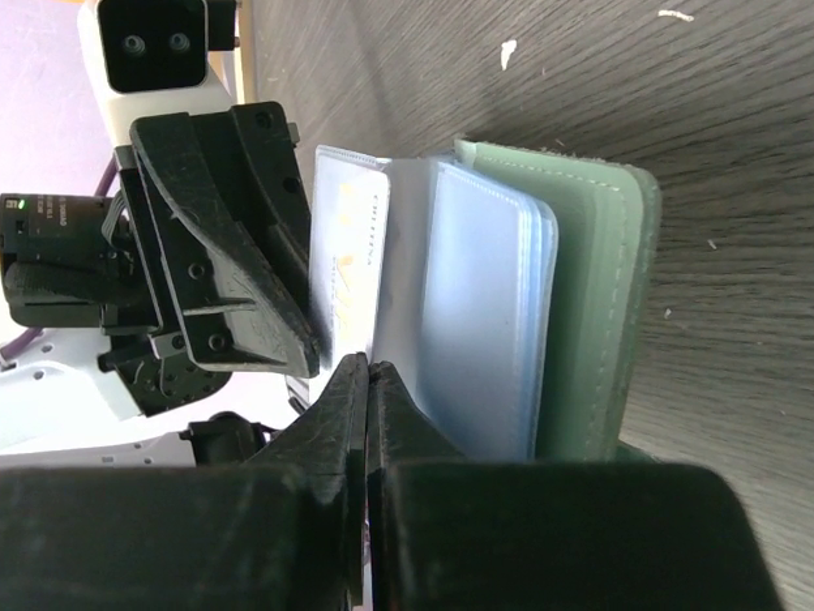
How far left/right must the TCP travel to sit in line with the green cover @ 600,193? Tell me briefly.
The TCP must translate sideways to align with the green cover @ 600,193, by 3.7 cm right.
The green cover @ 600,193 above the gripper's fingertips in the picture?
Yes.
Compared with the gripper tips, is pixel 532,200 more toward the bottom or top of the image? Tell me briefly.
Pixel 532,200 is nearer the top of the image than the gripper tips.
